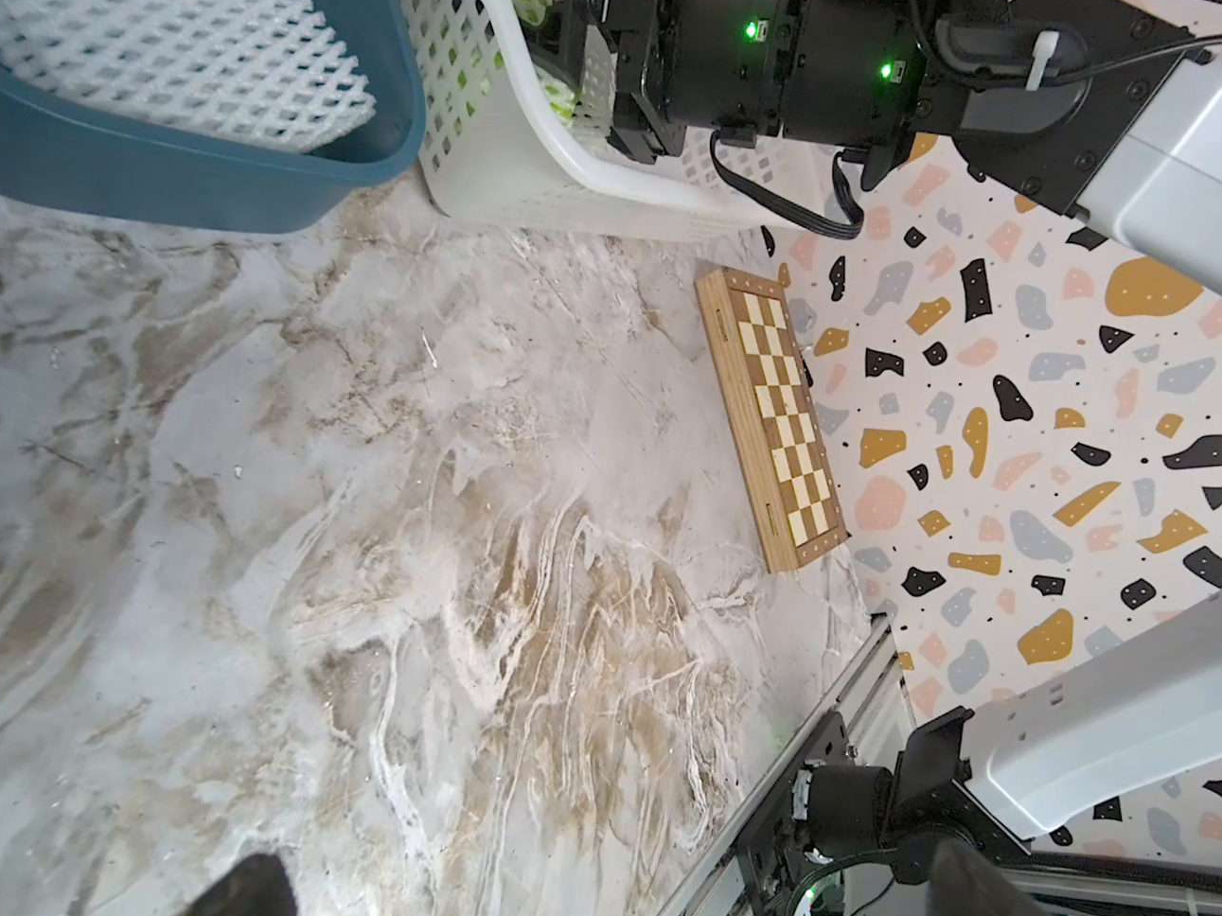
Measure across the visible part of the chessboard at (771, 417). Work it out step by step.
Real span ~ 23.7 cm
Opposite edges: (733, 270), (810, 562)
Apparent span = sqrt((810 - 733)**2 + (562 - 270)**2) = 302 px
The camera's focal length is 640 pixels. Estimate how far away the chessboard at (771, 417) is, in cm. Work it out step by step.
Depth = focal length * real span / apparent span = 640 * 23.7 / 302 = 50.2 cm
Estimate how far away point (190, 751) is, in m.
0.20
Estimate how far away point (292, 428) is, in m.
0.25
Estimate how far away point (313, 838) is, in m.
0.23
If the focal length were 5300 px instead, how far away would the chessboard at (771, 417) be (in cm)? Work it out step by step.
Depth = focal length * real span / apparent span = 5300 * 23.7 / 302 = 415.9 cm
